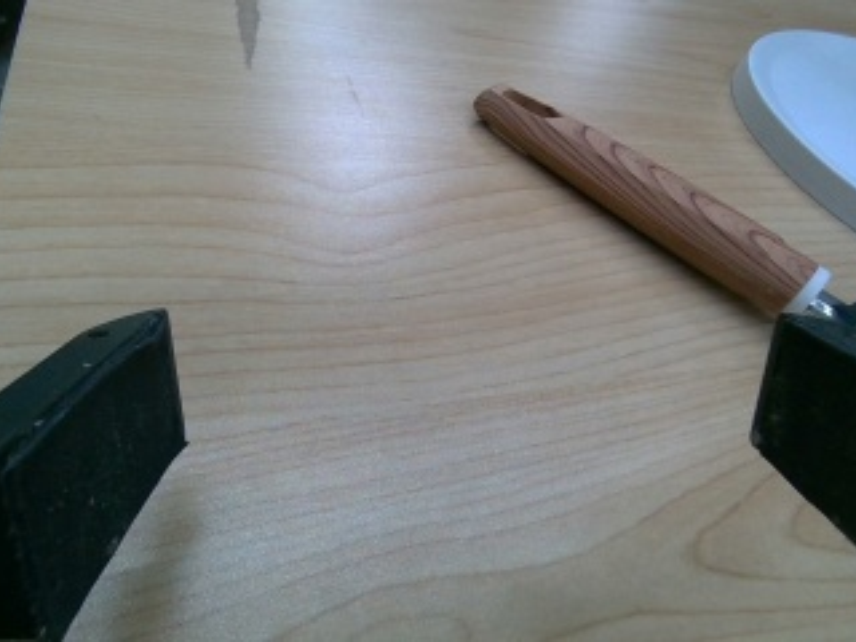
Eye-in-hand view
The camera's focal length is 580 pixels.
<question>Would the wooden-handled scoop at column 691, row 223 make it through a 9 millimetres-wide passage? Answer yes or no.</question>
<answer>No.</answer>
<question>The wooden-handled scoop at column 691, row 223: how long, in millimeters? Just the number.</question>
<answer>121</answer>
